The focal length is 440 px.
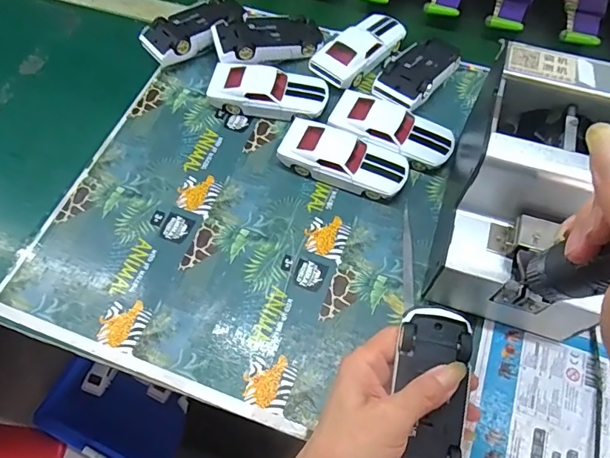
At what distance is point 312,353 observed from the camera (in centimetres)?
38.1

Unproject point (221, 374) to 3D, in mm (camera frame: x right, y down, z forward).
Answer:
(-70, 123, 374)

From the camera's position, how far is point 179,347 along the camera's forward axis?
387mm

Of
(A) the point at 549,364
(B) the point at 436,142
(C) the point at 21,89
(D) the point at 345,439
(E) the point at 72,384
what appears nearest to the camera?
(D) the point at 345,439

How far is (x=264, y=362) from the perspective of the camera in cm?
37.8

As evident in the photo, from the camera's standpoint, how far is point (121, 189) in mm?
456

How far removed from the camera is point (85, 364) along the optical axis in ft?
3.398

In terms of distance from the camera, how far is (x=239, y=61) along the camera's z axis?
0.500 m

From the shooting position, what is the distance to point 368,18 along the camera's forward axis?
532 mm

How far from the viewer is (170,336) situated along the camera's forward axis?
0.392 metres

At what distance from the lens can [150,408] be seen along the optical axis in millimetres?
1045

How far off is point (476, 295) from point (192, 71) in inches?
15.93

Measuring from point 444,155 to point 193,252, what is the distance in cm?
26.8

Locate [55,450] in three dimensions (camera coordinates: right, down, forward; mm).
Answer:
(-565, 502, 1014)

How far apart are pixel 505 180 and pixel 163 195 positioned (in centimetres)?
32.2

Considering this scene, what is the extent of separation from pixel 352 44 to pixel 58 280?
1.278 feet

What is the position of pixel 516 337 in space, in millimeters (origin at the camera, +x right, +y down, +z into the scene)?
(186, 95, 382)

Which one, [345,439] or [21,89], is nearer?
[345,439]

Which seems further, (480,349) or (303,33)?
(303,33)

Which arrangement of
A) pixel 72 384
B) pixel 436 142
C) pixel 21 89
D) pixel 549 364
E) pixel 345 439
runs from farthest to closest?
pixel 72 384 → pixel 21 89 → pixel 436 142 → pixel 549 364 → pixel 345 439

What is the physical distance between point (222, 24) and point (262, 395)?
0.400 metres

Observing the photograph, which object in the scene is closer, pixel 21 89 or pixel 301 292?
pixel 301 292

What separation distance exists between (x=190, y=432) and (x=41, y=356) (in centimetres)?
70.1
